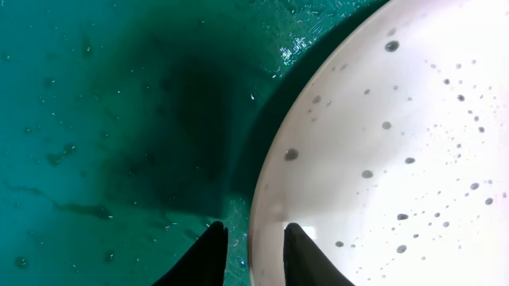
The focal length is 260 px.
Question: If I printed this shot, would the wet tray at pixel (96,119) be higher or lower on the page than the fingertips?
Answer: Higher.

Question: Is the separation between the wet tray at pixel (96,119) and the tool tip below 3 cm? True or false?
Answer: False.

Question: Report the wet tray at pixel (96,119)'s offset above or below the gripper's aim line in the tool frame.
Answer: Up by 3.9 cm.

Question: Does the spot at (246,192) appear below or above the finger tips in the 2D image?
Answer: Above.

